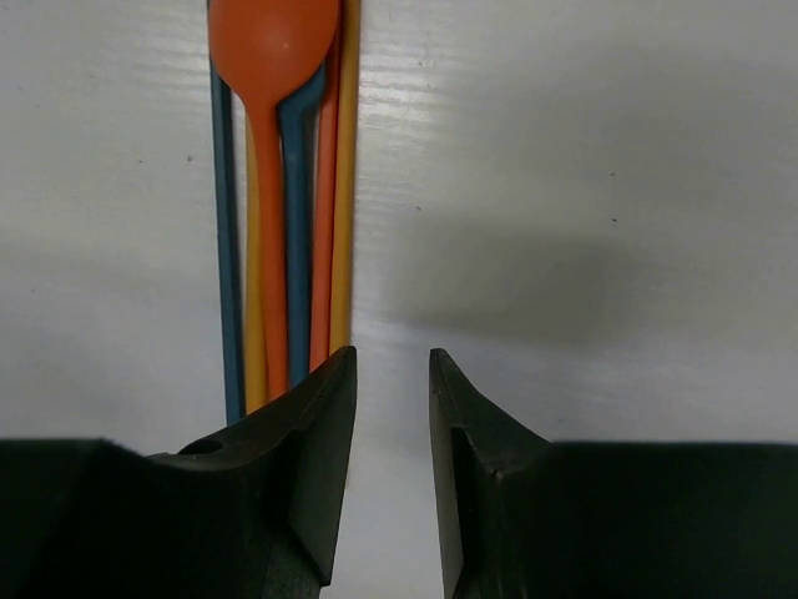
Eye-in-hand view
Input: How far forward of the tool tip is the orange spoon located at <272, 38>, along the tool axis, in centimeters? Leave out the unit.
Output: 5.8
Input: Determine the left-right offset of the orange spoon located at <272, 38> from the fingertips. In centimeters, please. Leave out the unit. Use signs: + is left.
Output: 3.2
